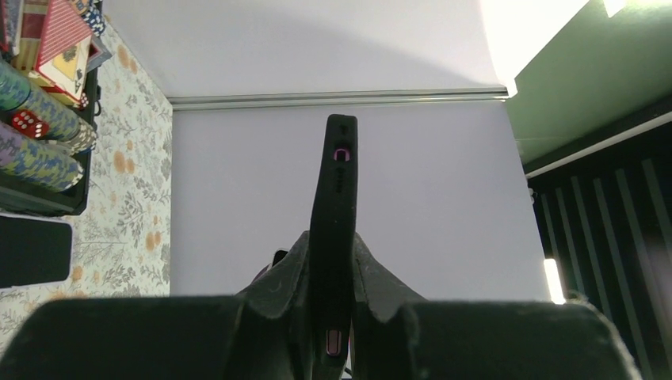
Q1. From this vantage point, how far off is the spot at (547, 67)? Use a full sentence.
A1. The z-distance from the camera to the spot at (547, 67) is 147.5 cm.

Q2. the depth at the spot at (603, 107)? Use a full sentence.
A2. By my estimate, the spot at (603, 107) is 181.3 cm from the camera.

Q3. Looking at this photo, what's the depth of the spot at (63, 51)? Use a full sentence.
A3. From the viewpoint of this photo, the spot at (63, 51) is 33.6 cm away.

